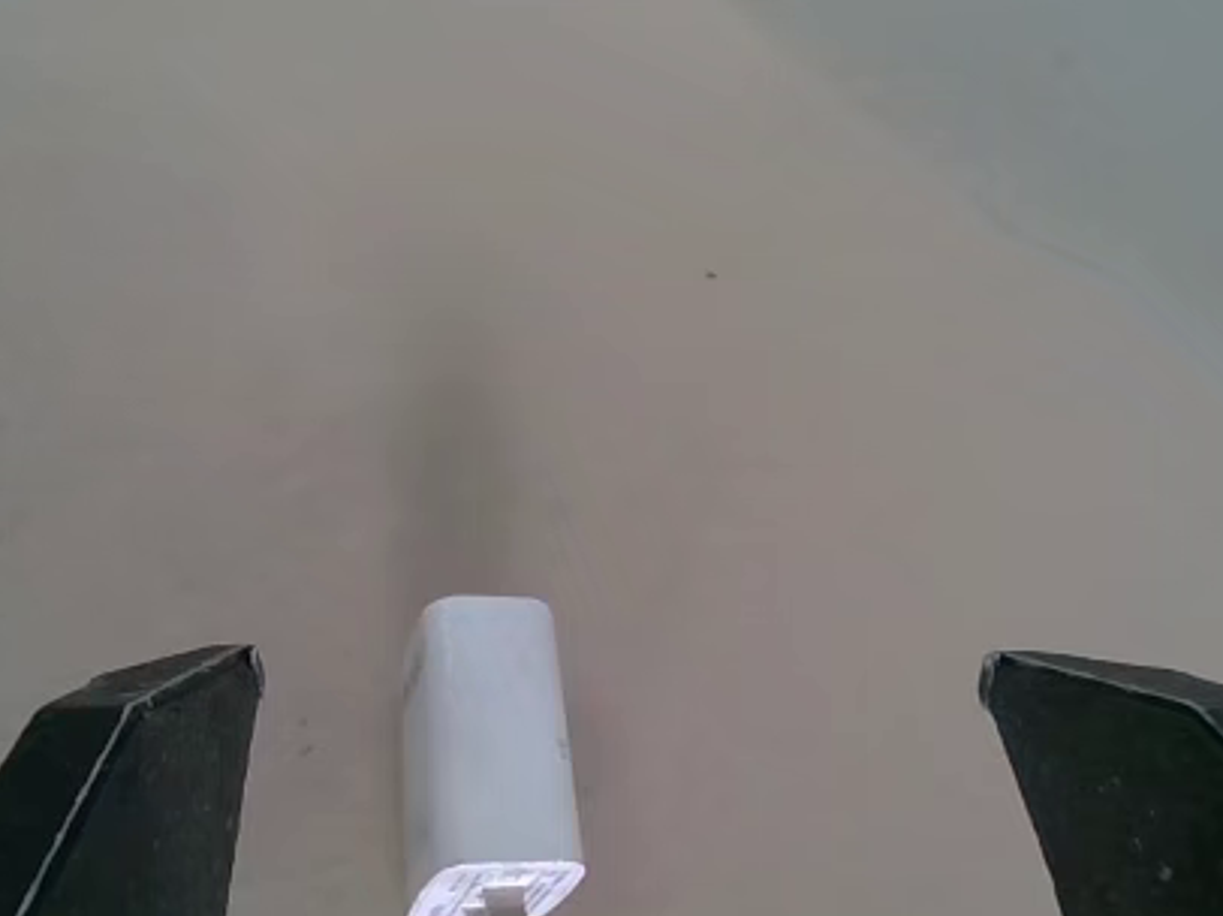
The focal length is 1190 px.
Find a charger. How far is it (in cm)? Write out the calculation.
Pixel: (489, 766)
Endpoints: (406, 805), (574, 799)
Size in the image = sqrt((574 - 406)^2 + (805 - 799)^2) = 168 px
True size: about 2.4 cm
Distance = focal length * true size / size in the image = 1190 * 2.4 / 168 = 17.0 cm
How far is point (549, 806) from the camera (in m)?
0.164
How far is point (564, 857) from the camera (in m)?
0.159
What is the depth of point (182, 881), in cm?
8.1
